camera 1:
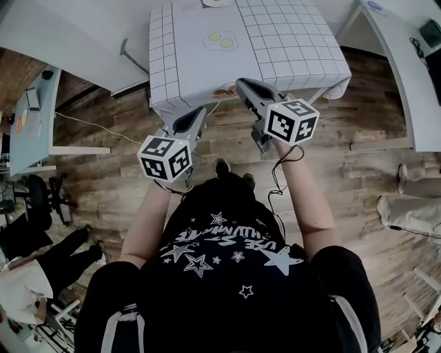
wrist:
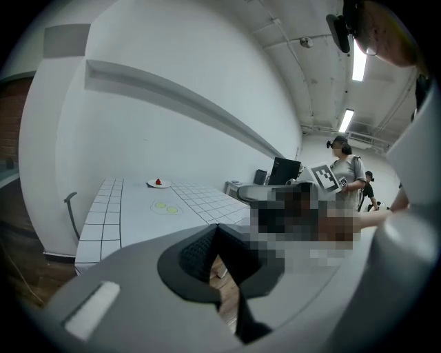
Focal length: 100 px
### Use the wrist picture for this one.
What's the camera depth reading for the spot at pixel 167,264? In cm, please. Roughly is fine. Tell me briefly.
Close to 4 cm.

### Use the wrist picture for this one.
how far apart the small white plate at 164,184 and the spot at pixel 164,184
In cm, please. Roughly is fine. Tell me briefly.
~2 cm

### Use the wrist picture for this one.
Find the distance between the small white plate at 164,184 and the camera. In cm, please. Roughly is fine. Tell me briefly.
Depth: 71 cm.

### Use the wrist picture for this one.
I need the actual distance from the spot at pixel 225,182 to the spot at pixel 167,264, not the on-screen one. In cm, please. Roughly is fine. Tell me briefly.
Straight line: 126 cm.

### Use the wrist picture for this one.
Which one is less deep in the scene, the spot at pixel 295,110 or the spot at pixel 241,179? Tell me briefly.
The spot at pixel 241,179 is closest.

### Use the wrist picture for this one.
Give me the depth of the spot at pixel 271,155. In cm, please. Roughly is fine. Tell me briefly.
I'd estimate 193 cm.

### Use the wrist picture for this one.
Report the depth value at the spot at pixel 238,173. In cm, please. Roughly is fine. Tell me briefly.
Its depth is about 143 cm.

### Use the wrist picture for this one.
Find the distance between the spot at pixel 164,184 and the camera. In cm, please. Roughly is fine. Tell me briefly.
Maybe 73 cm.

